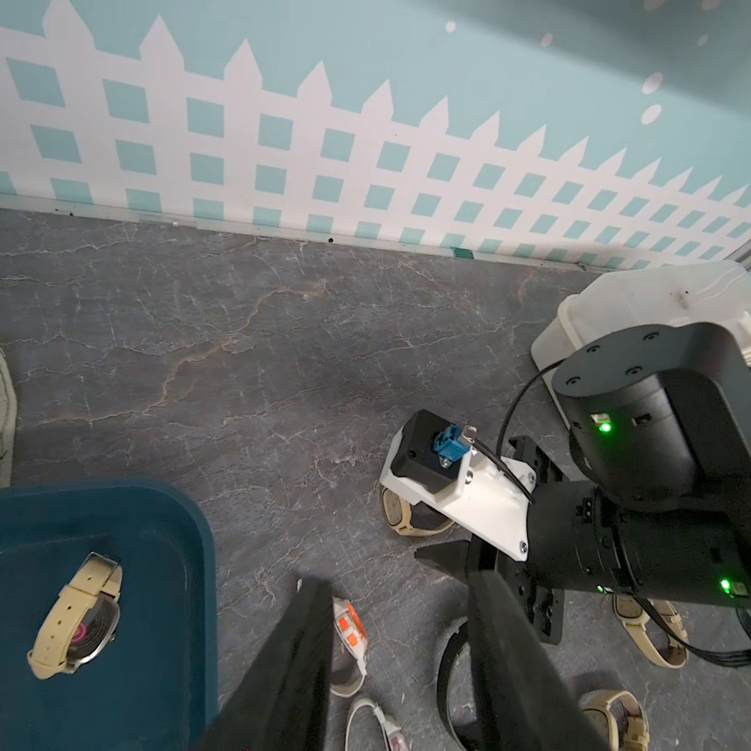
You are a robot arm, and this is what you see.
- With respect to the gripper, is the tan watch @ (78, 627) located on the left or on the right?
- Left
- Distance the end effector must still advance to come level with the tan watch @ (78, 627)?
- Around 7.7 cm
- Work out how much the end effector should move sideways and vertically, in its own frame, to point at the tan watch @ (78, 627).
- Left by 16.8 cm; down by 12.9 cm
